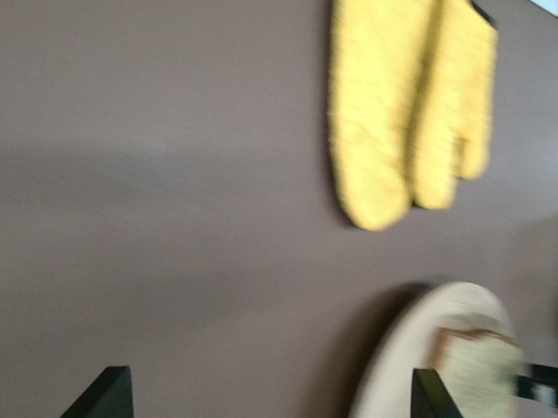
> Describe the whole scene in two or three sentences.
A plain grey-brown surface fills most of the view, with a pair of fuzzy yellow mitts or gloves near the top right. At the lower right is a pale round plate with what looks like a slice of bread on it. Dark gripper tips show at the bottom edge, and the picture is somewhat blurry.
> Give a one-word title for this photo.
Tabletop
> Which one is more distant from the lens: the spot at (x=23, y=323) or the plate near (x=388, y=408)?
the plate near (x=388, y=408)
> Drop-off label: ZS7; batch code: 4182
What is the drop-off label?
It is ZS7.
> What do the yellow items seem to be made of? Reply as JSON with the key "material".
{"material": "fabric"}
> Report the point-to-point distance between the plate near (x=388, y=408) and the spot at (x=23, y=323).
32.6 centimeters
